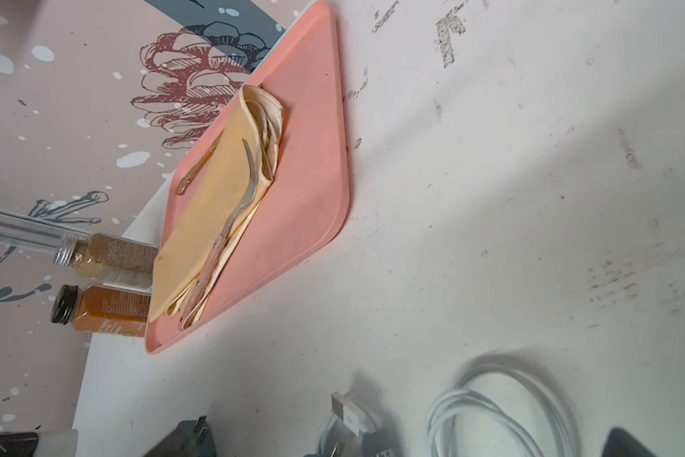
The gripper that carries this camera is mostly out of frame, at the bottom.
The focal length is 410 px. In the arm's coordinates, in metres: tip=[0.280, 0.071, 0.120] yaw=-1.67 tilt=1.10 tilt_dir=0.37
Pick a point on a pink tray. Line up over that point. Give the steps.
Pink tray: at (302, 212)
Where the gripper would land: (580, 443)
Error right in the image: about -0.206 m
Error up in the image: about 0.165 m
Image right, in the arm's axes = (cos(yaw), sin(yaw)) = (cos(-1.67), sin(-1.67)) = (-0.099, -0.995)
Image up, in the arm's axes = (-sin(yaw), cos(yaw)) = (0.995, -0.099)
Move = error right * image right + error up * image up = -0.206 * (-0.099, -0.995) + 0.165 * (0.995, -0.099) = (0.185, 0.189) m
New position = tip + move = (0.280, 0.071) + (0.185, 0.189) = (0.465, 0.260) m
Length of the move = sqrt(0.185^2 + 0.189^2) = 0.264 m
Lined up already (within 0.02 m)? 0.264 >= 0.02, so no
